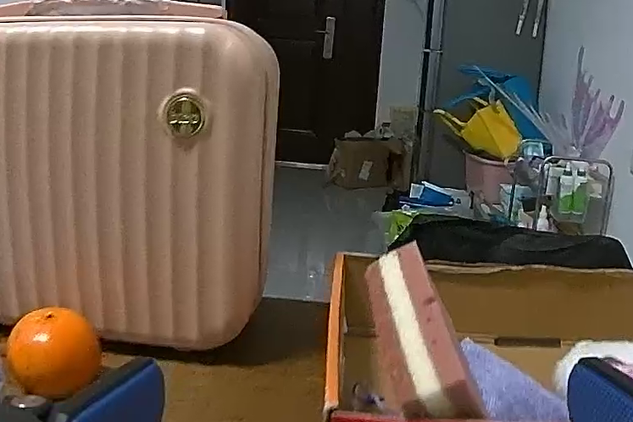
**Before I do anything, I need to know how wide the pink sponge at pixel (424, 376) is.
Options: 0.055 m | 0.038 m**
0.038 m

